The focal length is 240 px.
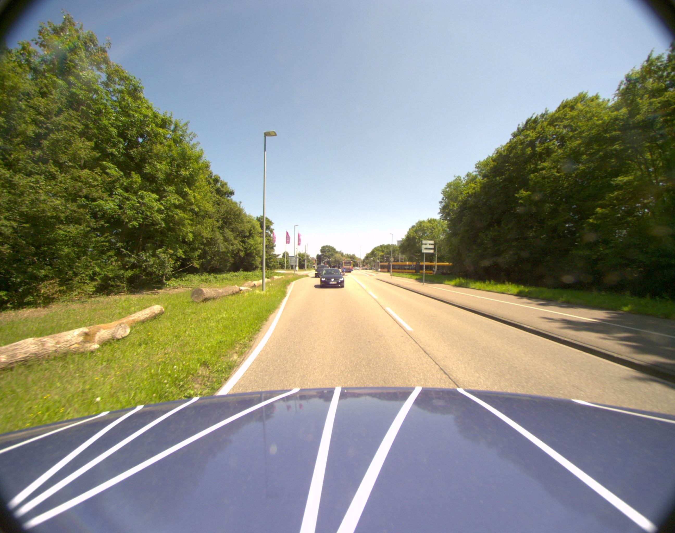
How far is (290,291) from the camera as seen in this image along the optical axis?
1614 cm

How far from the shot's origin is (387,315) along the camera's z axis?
325 inches

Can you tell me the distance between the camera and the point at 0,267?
7.23 meters

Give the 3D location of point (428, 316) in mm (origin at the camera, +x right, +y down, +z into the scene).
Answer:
(3216, 1707, 8502)

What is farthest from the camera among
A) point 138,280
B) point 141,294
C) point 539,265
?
point 539,265

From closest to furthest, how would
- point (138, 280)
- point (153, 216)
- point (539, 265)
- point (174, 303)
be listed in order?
point (174, 303) < point (153, 216) < point (138, 280) < point (539, 265)

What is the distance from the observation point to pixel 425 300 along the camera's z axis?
521 inches

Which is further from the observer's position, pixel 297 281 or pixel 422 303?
pixel 297 281

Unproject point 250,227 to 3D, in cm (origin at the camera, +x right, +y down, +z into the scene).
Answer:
(-906, -423, 2430)

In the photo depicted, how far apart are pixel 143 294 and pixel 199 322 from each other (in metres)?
9.17

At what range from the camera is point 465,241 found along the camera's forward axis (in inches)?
1171

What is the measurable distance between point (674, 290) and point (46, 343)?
23668mm

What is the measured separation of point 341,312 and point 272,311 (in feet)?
8.01

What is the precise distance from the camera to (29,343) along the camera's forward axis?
4.51m

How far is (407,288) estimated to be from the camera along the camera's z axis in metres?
19.5

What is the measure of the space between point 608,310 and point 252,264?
90.2ft

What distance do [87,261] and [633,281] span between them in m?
27.8

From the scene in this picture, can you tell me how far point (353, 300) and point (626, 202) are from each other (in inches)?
698

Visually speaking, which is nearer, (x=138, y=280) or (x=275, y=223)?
(x=138, y=280)

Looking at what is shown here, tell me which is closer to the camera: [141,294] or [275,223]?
[141,294]

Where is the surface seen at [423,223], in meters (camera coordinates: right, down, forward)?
(28.67, -15.48, 79.92)

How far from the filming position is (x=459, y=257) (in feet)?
122

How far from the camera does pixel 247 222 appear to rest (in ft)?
79.3
